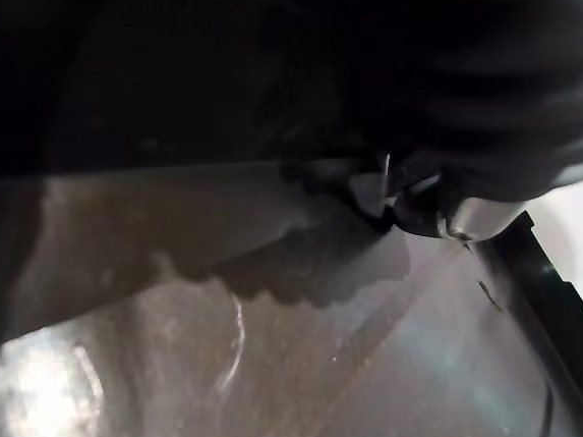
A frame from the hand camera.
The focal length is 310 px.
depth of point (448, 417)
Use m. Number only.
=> 0.084
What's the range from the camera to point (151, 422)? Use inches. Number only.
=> 1.6
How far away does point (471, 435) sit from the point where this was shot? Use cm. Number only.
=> 8.8
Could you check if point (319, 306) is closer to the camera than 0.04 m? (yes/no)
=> no
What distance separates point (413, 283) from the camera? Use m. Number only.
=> 0.097
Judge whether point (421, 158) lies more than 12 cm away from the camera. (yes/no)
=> no
